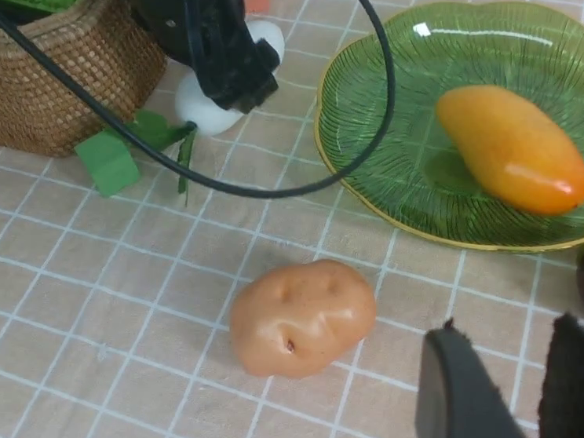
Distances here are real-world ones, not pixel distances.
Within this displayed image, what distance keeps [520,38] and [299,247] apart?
0.255 meters

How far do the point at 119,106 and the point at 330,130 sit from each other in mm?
176

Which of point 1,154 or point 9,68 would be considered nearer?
point 9,68

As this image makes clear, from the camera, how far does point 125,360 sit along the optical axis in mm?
471

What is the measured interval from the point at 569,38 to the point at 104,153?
1.225 ft

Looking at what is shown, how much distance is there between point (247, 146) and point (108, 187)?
11.7 cm

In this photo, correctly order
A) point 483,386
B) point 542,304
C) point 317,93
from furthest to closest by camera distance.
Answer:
point 317,93 > point 542,304 > point 483,386

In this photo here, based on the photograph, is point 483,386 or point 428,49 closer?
point 483,386

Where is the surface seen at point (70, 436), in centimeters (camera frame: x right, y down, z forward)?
(-14.0, 13.7, 44.2)

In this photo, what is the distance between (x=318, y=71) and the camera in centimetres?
62.0

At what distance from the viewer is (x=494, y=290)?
492 millimetres

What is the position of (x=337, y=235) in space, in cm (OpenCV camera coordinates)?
(3.3, 1.2, 52.2)

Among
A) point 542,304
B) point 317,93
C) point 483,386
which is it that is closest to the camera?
point 483,386

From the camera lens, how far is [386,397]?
0.451 metres

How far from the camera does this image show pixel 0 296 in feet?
1.657

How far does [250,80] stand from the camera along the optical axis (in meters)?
0.469

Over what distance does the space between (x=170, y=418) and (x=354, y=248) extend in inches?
6.88

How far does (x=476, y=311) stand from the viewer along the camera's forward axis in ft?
1.585

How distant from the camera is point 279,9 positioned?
0.673m

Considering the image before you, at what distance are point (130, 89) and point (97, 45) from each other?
0.066 m

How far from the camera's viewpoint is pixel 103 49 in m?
0.528

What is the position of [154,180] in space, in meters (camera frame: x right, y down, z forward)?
(-0.110, -0.030, 0.560)

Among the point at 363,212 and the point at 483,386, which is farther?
the point at 363,212
